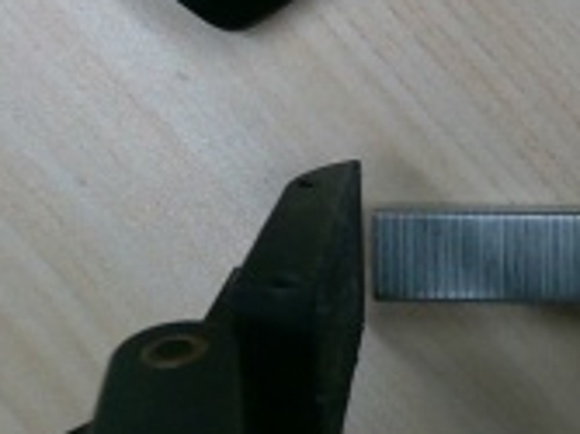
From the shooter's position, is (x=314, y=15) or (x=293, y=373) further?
(x=314, y=15)

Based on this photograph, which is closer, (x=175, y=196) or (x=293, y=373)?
(x=293, y=373)

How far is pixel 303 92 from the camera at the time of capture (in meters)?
0.114

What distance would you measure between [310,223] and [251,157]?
0.039 metres

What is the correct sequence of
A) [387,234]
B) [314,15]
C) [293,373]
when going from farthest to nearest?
[314,15] > [387,234] > [293,373]

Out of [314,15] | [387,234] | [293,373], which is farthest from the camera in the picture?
[314,15]

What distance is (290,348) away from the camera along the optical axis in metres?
0.070

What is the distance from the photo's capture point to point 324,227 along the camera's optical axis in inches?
3.09

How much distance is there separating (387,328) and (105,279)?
0.146 feet

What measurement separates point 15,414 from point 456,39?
0.092 m

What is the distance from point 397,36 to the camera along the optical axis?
0.109 m

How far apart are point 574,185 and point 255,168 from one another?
0.157 ft

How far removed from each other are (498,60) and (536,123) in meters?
0.011

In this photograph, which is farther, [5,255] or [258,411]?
[5,255]

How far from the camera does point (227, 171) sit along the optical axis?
11.8 centimetres

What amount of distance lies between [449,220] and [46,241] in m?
0.068

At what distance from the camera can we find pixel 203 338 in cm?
7.2

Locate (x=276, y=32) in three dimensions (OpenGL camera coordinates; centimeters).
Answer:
(-0.2, 2.7, -11.4)

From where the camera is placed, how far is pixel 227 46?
116 mm

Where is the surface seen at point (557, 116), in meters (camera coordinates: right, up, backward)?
(0.039, 0.015, -0.105)

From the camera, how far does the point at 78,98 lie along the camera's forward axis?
4.83 inches

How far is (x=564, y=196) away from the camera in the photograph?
0.106 meters

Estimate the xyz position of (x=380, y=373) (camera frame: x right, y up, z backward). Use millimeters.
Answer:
(14, -24, -116)
